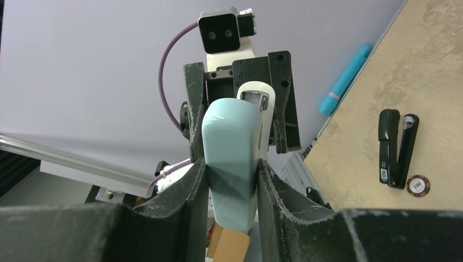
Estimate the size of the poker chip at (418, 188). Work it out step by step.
Real size: about 3.8 cm
Edges: (418, 175), (418, 196)
Apparent size = 196 - 175 = 21 px
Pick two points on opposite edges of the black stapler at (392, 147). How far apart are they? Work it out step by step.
Real size: about 6.1 cm
Edges: (380, 145), (412, 151)
Apparent size = sqrt((412 - 380)^2 + (151 - 145)^2) = 33 px
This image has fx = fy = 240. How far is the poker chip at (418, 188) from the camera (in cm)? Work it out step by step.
Depth = focal length * real size / apparent size = 240 * 3.8 / 21 = 43.4 cm
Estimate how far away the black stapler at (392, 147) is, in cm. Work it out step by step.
Depth = focal length * real size / apparent size = 240 * 6.1 / 33 = 44.4 cm
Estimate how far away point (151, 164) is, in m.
0.81
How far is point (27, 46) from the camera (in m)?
0.63
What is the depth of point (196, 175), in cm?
11.4
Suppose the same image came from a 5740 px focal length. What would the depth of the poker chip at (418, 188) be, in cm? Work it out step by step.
Depth = focal length * real size / apparent size = 5740 * 3.8 / 21 = 1038.7 cm
